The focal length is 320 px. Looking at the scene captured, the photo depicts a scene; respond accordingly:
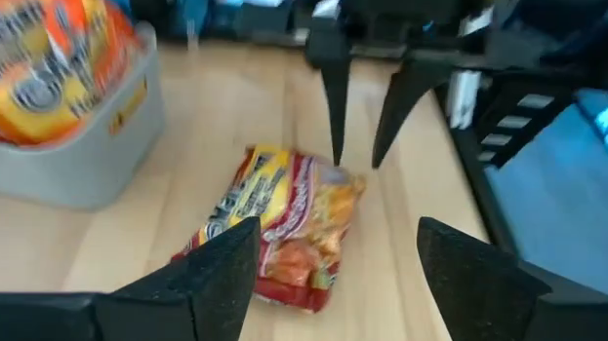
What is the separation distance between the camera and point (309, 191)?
238 mm

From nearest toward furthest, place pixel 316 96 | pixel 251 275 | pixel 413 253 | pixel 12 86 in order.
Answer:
pixel 251 275 < pixel 12 86 < pixel 413 253 < pixel 316 96

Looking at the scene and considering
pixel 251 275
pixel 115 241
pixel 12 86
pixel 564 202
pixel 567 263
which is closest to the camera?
pixel 251 275

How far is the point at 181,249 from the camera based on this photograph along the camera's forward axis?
0.24 m

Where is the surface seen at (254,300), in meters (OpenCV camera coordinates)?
(-0.035, 0.092, 0.223)

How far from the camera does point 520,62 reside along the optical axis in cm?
17.9

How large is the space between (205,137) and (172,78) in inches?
3.72

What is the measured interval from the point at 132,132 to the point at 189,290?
0.22 meters

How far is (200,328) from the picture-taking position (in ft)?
0.21

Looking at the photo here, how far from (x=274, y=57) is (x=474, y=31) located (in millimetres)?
260

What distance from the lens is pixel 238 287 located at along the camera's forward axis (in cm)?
8.4

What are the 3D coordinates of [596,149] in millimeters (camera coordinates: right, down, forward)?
(1661, -119, 1753)

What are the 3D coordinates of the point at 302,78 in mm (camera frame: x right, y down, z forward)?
(-2, -110, 378)

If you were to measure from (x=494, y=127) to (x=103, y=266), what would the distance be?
54.8 centimetres

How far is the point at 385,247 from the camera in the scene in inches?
10.35

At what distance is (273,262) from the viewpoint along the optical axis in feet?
0.69

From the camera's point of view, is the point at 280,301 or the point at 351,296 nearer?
the point at 280,301

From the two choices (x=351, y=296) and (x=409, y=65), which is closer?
(x=409, y=65)

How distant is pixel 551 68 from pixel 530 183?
132.0 cm

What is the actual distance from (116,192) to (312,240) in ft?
0.52

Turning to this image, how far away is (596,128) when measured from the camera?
1842 mm

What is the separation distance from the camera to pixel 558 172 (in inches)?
62.50

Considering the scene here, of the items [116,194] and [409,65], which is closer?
[409,65]
